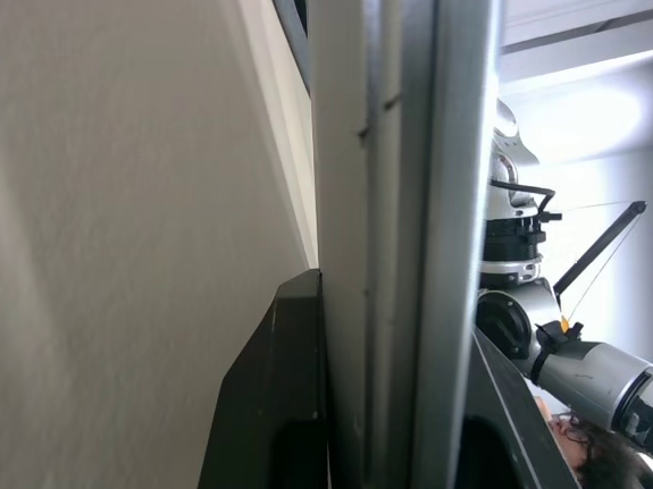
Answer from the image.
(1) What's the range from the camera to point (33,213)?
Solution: 7.8 centimetres
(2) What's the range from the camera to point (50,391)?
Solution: 7.2 centimetres
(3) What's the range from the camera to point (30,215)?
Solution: 7.7 centimetres
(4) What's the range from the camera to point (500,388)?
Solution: 6.7 centimetres
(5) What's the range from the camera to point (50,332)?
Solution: 7.5 centimetres
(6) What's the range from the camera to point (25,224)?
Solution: 7.6 centimetres
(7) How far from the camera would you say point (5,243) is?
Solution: 7.2 centimetres
